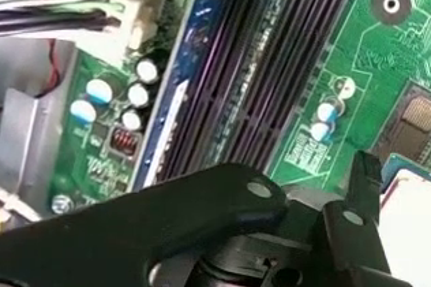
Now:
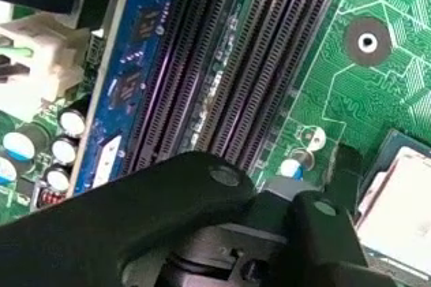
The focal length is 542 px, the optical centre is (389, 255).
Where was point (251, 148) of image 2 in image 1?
[292, 96]
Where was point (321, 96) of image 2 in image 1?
[351, 50]
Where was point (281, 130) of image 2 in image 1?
[317, 80]
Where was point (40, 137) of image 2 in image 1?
[115, 85]
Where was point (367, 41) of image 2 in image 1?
[391, 3]
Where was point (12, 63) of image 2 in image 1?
[108, 16]
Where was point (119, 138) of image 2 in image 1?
[186, 82]
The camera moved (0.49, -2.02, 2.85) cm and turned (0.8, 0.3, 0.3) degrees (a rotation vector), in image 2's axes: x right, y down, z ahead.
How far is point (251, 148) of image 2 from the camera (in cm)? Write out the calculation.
Match in image 1: (292, 96)
Lens distortion: small
With the camera's turn undone = (292, 96) rotated by (-0.8, -0.3, -0.3) degrees = (289, 105)
Shift in y = 105 − 148 = -43 px
Pixels from centre = 105 − 255 = -150 px
Depth = (focal length × move down − pixels from centre × move ahead) / shift = (542 × (-2.02) − (-150) × 2.85) / (-43) = (-1094.84 − (-427.5)) / (-43) = -667.34 / (-43) = 15.5 cm
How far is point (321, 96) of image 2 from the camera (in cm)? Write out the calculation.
Match in image 1: (351, 50)
Lens distortion: small
With the camera's turn undone = (351, 50) rotated by (-0.8, -0.3, -0.3) degrees = (347, 59)
Shift in y = 59 − 96 = -37 px
Pixels from centre = 59 − 255 = -196 px
Depth = (focal length × move down − pixels from centre × move ahead) / shift = (542 × (-2.02) − (-196) × 2.85) / (-37) = (-1094.84 − (-558.6)) / (-37) = -536.24 / (-37) = 14.5 cm
